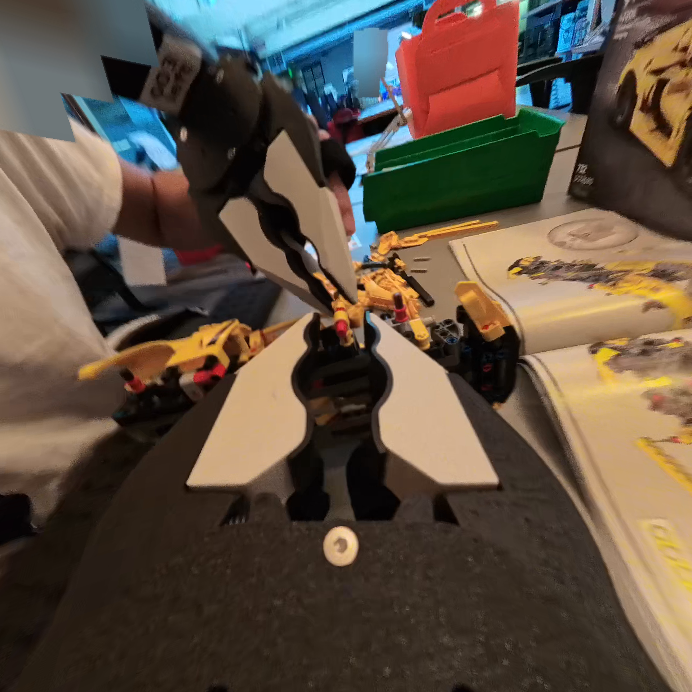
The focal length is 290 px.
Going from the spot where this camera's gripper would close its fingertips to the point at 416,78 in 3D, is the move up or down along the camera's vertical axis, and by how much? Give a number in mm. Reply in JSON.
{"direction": "up", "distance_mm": 725}

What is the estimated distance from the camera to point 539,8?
2924 millimetres

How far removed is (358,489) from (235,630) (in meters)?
0.173

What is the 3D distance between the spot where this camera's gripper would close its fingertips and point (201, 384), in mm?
87

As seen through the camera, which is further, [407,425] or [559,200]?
[559,200]

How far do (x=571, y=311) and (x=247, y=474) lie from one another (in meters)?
0.267

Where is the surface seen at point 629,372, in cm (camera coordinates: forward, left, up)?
(18.7, -18.2, -1.7)

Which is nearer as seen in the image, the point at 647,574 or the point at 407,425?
the point at 407,425

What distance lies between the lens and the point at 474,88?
0.802 meters

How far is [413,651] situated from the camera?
0.039 m

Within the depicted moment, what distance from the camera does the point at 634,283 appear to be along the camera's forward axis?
230 millimetres

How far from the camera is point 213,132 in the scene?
0.576 feet

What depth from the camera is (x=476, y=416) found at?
0.079 metres

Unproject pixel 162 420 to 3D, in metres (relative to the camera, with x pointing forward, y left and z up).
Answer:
(0.181, 0.114, -0.047)

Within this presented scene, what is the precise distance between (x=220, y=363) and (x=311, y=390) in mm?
53

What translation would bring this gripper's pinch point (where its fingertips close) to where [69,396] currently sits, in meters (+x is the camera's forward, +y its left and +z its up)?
(0.108, 0.247, -0.061)

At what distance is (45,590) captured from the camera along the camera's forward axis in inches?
7.32

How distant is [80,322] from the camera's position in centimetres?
27.9

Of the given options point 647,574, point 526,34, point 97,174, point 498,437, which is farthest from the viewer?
point 526,34

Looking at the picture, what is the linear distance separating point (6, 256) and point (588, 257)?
1.770 ft

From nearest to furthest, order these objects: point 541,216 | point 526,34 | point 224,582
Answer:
point 224,582
point 541,216
point 526,34

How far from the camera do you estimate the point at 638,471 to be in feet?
0.531

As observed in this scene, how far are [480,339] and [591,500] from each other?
0.110 m

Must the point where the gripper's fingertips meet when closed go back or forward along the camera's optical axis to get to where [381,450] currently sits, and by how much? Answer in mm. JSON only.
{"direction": "back", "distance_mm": 82}

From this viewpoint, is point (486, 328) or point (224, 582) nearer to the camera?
point (224, 582)

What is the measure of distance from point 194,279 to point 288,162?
9.873 ft

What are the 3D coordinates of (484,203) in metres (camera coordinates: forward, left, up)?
(0.475, -0.227, 0.232)
